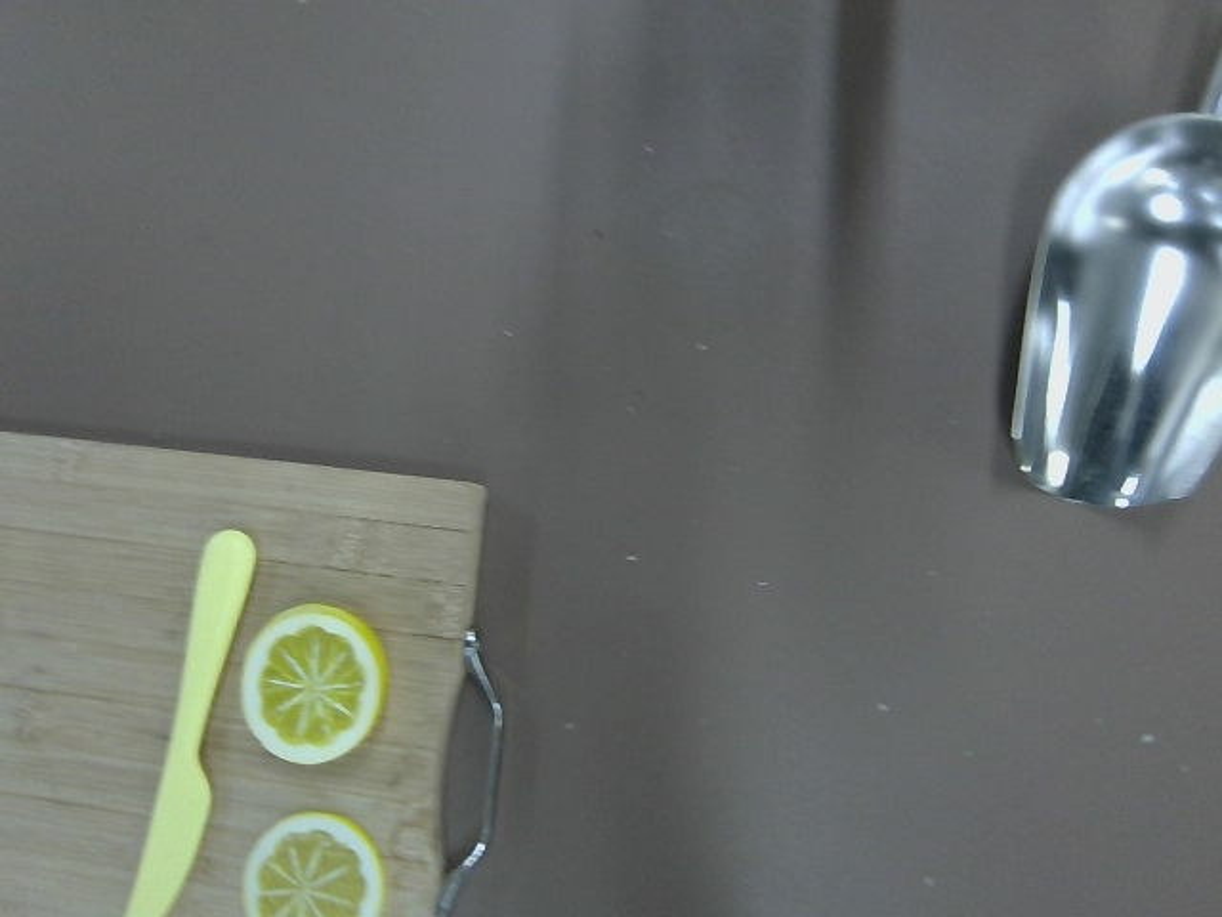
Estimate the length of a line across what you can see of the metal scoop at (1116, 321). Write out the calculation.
True size ≈ 13.9 cm
Endpoints: (1116, 134), (1116, 505)
Size in pixels = 505 − 134 = 371 px
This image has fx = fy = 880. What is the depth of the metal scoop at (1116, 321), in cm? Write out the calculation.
Distance from the camera = focal length × true size / size in pixels = 880 × 13.9 / 371 = 33.0 cm
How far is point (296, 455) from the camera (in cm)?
39.4
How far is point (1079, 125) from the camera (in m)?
0.373
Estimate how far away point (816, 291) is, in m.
0.378
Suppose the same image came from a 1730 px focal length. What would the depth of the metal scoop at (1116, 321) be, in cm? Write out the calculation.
Distance from the camera = focal length × true size / size in pixels = 1730 × 13.9 / 371 = 64.8 cm
